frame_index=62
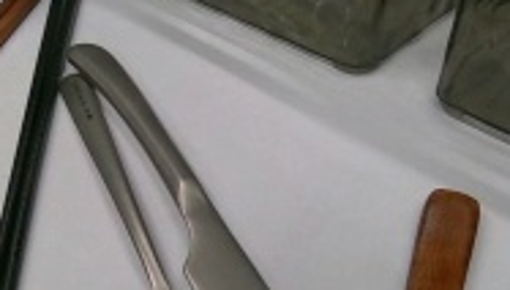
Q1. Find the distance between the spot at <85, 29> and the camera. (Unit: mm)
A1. Its depth is about 292 mm.

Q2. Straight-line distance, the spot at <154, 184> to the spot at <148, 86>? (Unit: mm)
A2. I get 60 mm.

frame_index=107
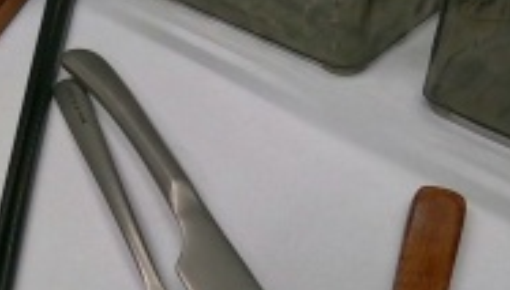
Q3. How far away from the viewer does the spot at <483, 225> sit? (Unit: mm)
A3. I'd say 194 mm.

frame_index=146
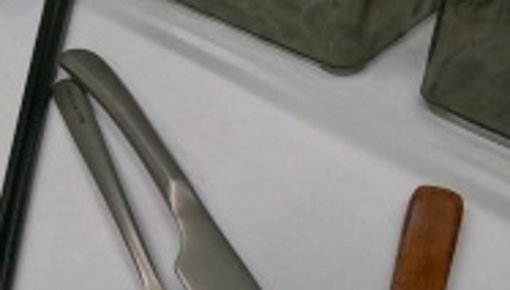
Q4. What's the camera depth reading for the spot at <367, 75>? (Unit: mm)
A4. About 255 mm.

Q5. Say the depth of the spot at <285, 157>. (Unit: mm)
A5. Maybe 222 mm.

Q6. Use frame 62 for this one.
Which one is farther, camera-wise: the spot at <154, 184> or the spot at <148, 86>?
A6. The spot at <148, 86>, by depth.

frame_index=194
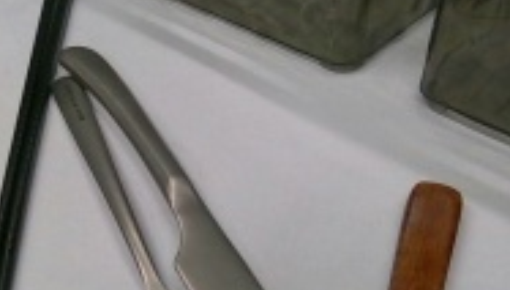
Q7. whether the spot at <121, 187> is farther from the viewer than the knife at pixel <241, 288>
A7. yep

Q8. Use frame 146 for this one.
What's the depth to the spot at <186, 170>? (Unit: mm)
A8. Close to 219 mm.

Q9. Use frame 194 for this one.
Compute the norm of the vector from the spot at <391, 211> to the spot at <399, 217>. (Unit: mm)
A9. Around 3 mm, point to point.

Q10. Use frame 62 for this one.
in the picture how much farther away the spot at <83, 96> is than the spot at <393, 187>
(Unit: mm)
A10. It's 39 mm deeper.

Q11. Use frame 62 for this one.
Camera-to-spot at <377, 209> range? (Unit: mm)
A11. 199 mm or so.

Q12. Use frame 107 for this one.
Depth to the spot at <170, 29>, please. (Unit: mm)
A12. The depth is 292 mm.

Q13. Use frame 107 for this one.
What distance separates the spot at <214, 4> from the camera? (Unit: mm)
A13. That's 288 mm.

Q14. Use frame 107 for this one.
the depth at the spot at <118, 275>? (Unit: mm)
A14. About 185 mm from the camera.

